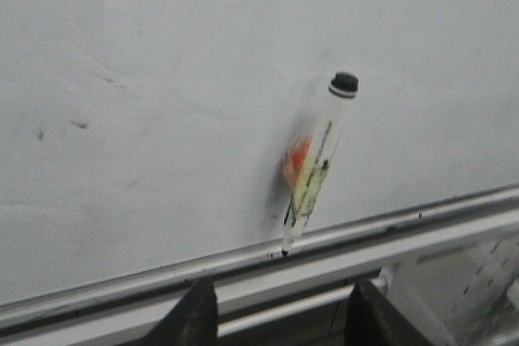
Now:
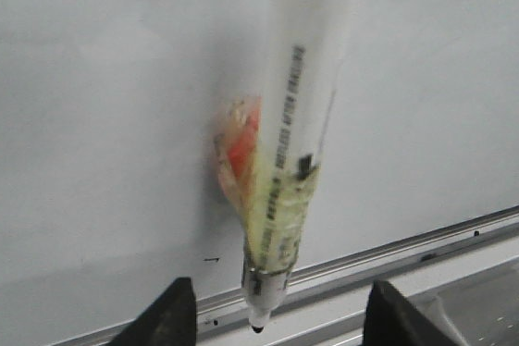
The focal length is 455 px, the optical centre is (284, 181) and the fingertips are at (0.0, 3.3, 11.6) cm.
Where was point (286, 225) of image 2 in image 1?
[313, 189]
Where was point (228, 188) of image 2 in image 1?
[289, 174]
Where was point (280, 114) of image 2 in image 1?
[320, 143]
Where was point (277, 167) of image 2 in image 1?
[315, 163]
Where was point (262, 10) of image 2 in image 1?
[320, 104]
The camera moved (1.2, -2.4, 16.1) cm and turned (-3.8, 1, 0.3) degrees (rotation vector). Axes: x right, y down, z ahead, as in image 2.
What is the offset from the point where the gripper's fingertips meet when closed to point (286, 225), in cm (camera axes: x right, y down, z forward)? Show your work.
Same point in image 1: (313, 189)
Lens distortion: small
Corrected for the turn = (313, 189) rotated by (3.8, -1, -0.3) degrees = (305, 159)
Disparity in y = 159 − 225 = -66 px
Pixels from centre = 159 − 181 = -22 px
Depth = (focal length × move down − pixels from centre × move ahead) ÷ disparity = (455 × (-2.4) − (-22) × 16.1) ÷ (-66) = (-1092 − (-354.2)) ÷ (-66) = -737.8 ÷ (-66) = 11.2 cm
Right of the camera = (x − centre x) × depth ÷ focal length = (286 − 284) × 11.2 ÷ 455 = 0.0 cm
Down from the camera = (y − centre y) × depth ÷ focal length = (225 − 181) × 11.2 ÷ 455 = 1.1 cm
From the fingertips = (right, down, depth) − fingertips = (0.0, 1.1, 11.2) − (0.0, 3.3, 11.6) = (0.0, -2.2, -0.4) cm
Between the fingers? no
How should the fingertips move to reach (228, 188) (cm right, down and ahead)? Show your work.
Same point in image 1: (289, 174)
Lens distortion: small
Corrected for the turn = (289, 174) rotated by (3.8, -1, -0.3) degrees = (281, 144)
Disparity in x = 281 − 228 = 53 px
Pixels from centre = 281 − 284 = -3 px
Depth = (focal length × move right − pixels from centre × move ahead) ÷ disparity = (455 × 1.2 − (-3) × 16.1) ÷ 53 = (546 − (-48.3)) ÷ 53 = 594.3 ÷ 53 = 11.2 cm
Right of the camera = (x − centre x) × depth ÷ focal length = (228 − 284) × 11.2 ÷ 455 = -1.4 cm
Down from the camera = (y − centre y) × depth ÷ focal length = (188 − 181) × 11.2 ÷ 455 = 0.2 cm
From the fingertips = (right, down, depth) − fingertips = (-1.4, 0.2, 11.2) − (0.0, 3.3, 11.6) = (-1.4, -3.1, -0.4) cm
Between the fingers? no
